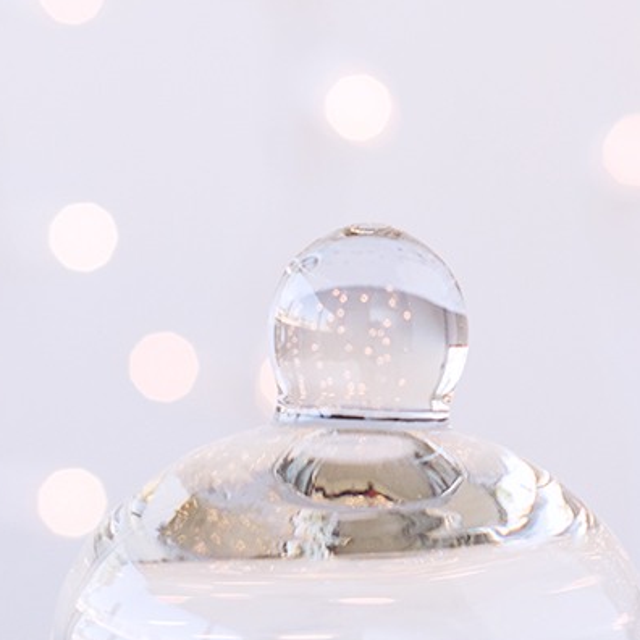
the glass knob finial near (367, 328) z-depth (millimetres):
386
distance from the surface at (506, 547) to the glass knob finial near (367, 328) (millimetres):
30
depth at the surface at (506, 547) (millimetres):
390
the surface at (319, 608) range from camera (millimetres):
386
